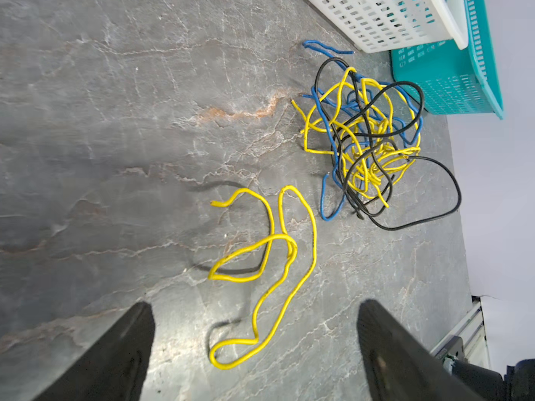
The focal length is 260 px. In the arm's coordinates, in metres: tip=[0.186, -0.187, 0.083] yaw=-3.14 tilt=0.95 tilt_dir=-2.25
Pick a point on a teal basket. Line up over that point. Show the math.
Teal basket: pixel (456, 75)
Where the gripper would land: (165, 289)
Gap right in the image ~ 0.352 m
Gap up in the image ~ 0.222 m
Image right, in the arm's axes = (cos(yaw), sin(yaw)) = (cos(-3.14), sin(-3.14)) = (-1.000, -0.002)
Image up, in the arm's axes = (-sin(yaw), cos(yaw)) = (0.002, -1.000)
Move = gap right * image right + gap up * image up = 0.352 * (-1.000, -0.002) + 0.222 * (0.002, -1.000) = (-0.352, -0.223) m
New position = tip + move = (0.186, -0.187) + (-0.352, -0.223) = (-0.166, -0.410) m
Distance to move = sqrt((-0.352)**2 + (-0.223)**2) = 0.417 m
Lined up to begin with (within 0.02 m)? 0.417 >= 0.02, so no
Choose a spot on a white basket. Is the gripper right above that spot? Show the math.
White basket: pixel (395, 5)
Where the gripper would land: (165, 289)
Gap right in the image ~ 0.176 m
Gap up in the image ~ 0.227 m
Image right, in the arm's axes = (cos(yaw), sin(yaw)) = (cos(-3.14), sin(-3.14)) = (-1.000, -0.002)
Image up, in the arm's axes = (-sin(yaw), cos(yaw)) = (0.002, -1.000)
Move = gap right * image right + gap up * image up = 0.176 * (-1.000, -0.002) + 0.227 * (0.002, -1.000) = (-0.176, -0.227) m
New position = tip + move = (0.186, -0.187) + (-0.176, -0.227) = (0.010, -0.414) m
Distance to move = sqrt((-0.176)**2 + (-0.227)**2) = 0.287 m
Lined up (within 0.02 m)? 0.287 >= 0.02, so no
